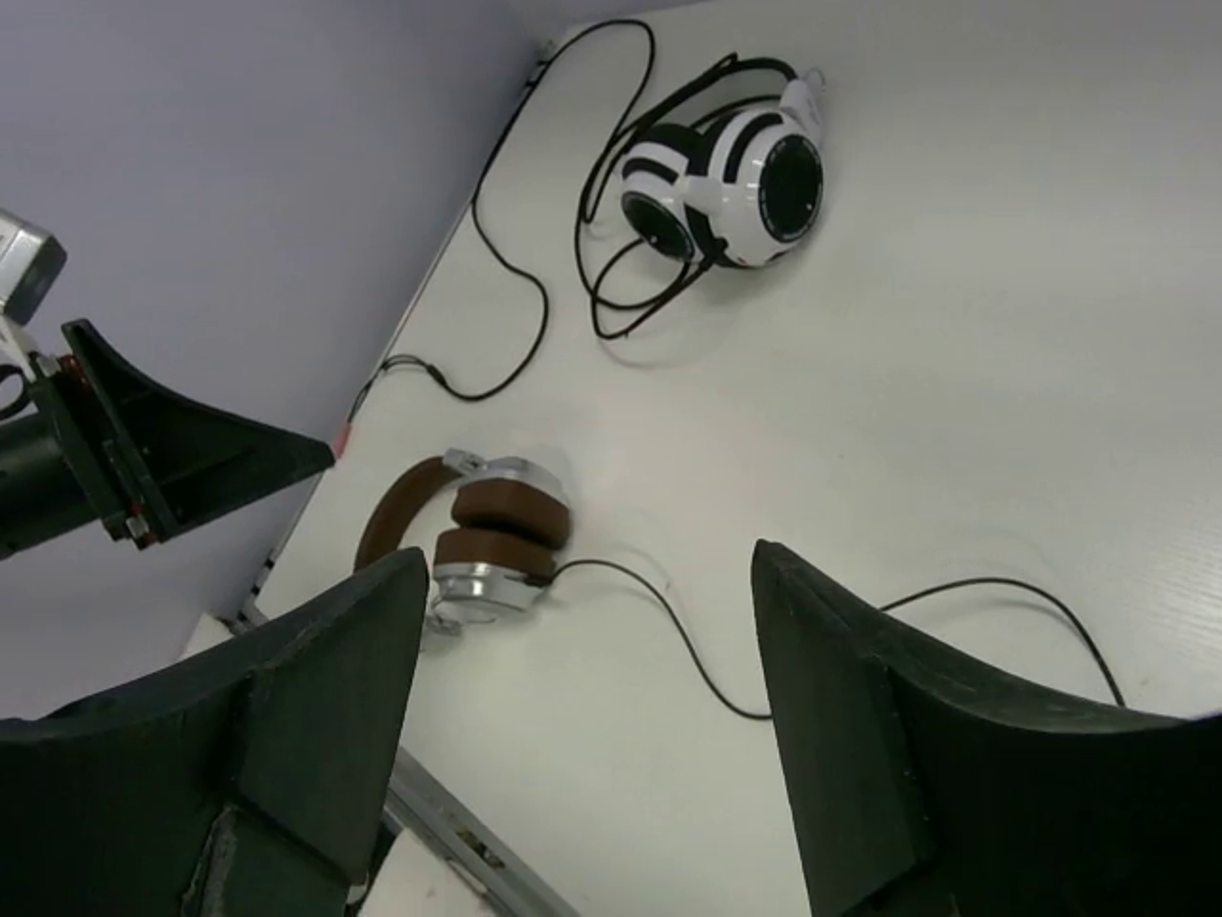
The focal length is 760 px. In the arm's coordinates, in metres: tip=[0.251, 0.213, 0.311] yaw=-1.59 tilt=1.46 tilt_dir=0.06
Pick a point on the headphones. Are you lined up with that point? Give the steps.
Headphones: at (497, 535)
Going straight down, the gripper lands at: (945, 773)
Error right in the picture ≈ -0.226 m
Error up in the picture ≈ 0.159 m
Picture right, in the arm's axes = (cos(yaw), sin(yaw)) = (cos(-1.59), sin(-1.59)) = (-0.019, -1.000)
Picture up, in the arm's axes = (-sin(yaw), cos(yaw)) = (1.000, -0.019)
Move = error right × picture right + error up × picture up = -0.226 × (-0.019, -1.000) + 0.159 × (1.000, -0.019) = (0.163, 0.223) m
Goal = tip + move = (0.251, 0.213) + (0.163, 0.223) = (0.414, 0.436) m
Distance to move = √(0.163² + 0.223²) = 0.276 m
Lined up (within 0.02 m)? 0.276 ≥ 0.02, so no
